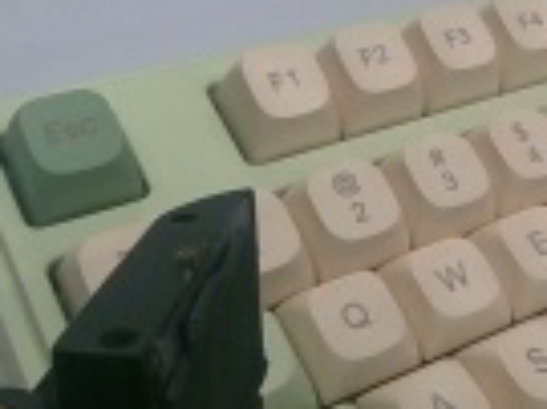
1. Determine the additional camera distance of the spot at <358, 83> over the spot at <135, 406>.
approximately 3.6 inches
2. camera to the spot at <382, 325> distance pls
approximately 5.3 inches
3. So how far away from us is the spot at <249, 321> in this picture?
approximately 3.6 inches
4. What's the depth of the spot at <484, 26> in this frame?
approximately 6.8 inches
5. How much greater is the camera distance to the spot at <70, 74> than to the spot at <391, 151>?
approximately 1.9 inches
